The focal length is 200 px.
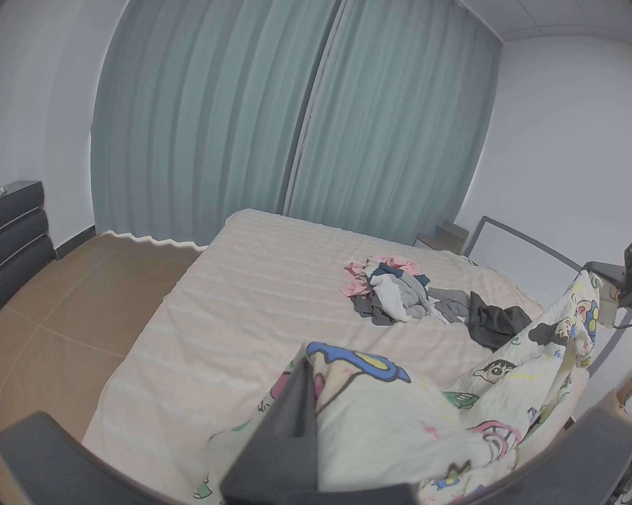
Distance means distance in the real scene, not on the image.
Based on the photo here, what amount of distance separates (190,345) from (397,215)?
172.2 cm

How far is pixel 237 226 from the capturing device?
97.3 centimetres

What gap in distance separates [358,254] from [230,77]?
137.8 centimetres

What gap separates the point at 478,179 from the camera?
5.126 ft

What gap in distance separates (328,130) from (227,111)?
27.25 inches

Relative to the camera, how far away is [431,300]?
0.74 m

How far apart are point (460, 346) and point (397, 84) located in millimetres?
1696

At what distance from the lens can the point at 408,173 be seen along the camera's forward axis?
4.949ft

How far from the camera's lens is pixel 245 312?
485 mm

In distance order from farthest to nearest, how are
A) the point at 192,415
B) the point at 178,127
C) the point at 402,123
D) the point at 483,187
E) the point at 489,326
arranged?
the point at 483,187 > the point at 402,123 > the point at 178,127 > the point at 489,326 > the point at 192,415

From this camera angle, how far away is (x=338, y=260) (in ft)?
2.97

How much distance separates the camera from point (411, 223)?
175.1 centimetres

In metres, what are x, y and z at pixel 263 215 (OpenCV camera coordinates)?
(-0.330, -0.236, 1.236)

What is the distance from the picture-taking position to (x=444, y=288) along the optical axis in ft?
3.06

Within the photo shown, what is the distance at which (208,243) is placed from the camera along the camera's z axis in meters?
1.50

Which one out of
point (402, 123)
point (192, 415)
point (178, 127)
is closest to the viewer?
point (192, 415)

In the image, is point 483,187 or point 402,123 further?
point 483,187

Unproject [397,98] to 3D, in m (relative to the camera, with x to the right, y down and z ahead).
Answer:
(0.608, -1.162, 1.212)

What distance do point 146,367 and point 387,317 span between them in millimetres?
630

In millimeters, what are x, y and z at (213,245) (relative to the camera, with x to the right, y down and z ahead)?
(-410, -27, 749)

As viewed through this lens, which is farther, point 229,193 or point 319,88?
point 229,193

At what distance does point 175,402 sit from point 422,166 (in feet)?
6.45
